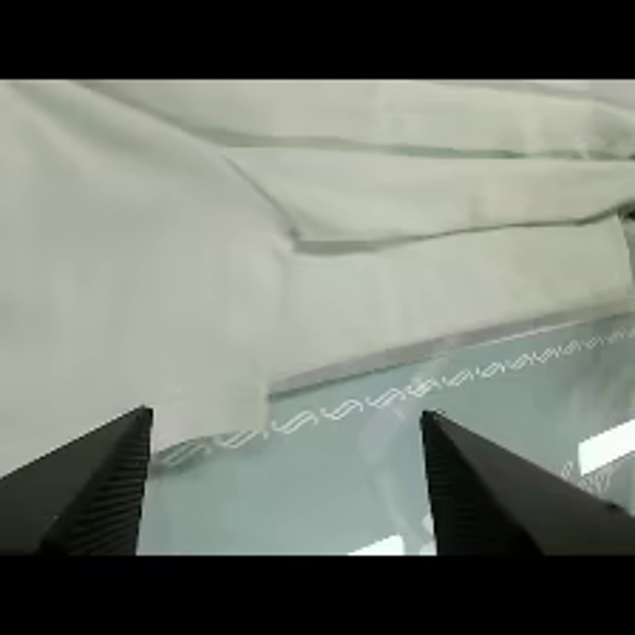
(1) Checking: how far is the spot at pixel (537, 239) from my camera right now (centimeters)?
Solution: about 51.4 cm
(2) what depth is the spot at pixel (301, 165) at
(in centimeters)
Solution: about 36.8 cm
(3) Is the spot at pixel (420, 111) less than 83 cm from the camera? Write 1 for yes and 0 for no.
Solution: 1
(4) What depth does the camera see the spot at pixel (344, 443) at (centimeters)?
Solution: about 39.8 cm
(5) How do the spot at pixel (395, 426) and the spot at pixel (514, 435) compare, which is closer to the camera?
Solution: the spot at pixel (395, 426)
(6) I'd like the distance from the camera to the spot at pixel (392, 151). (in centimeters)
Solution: about 41.6 cm
